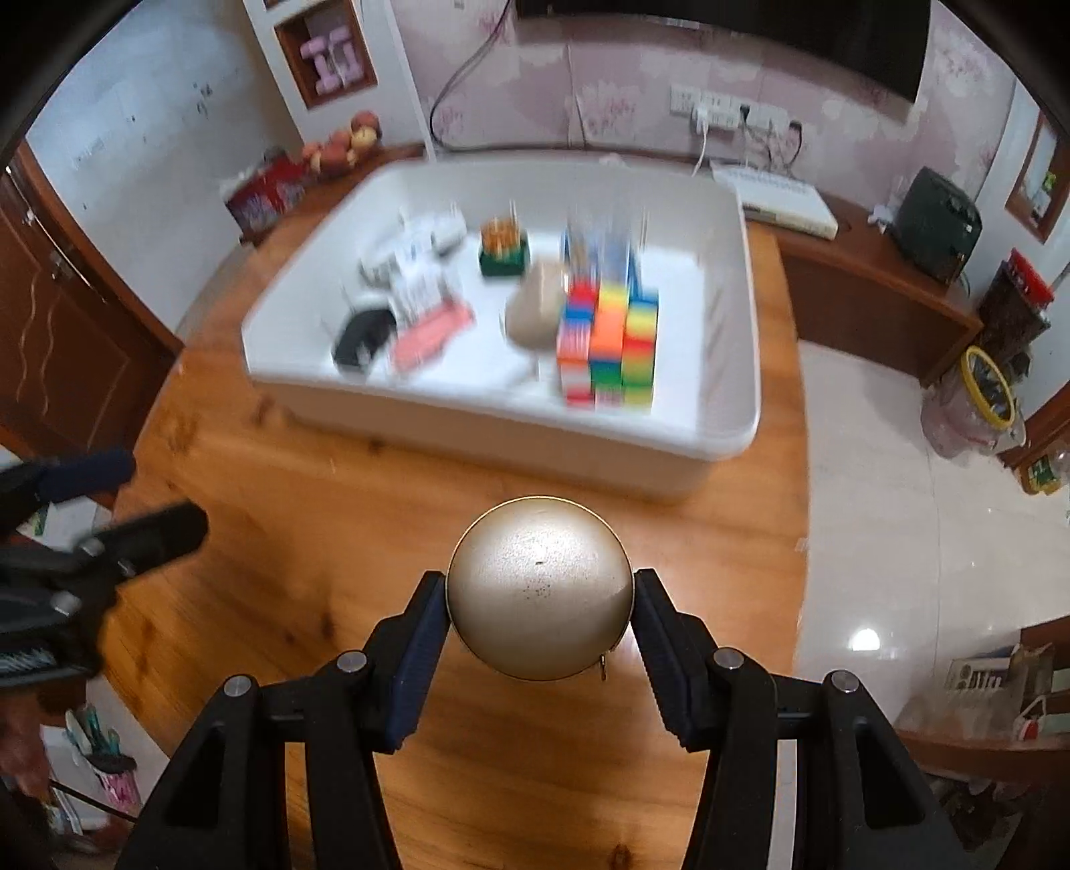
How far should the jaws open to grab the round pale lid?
It's about 0.052 m across.
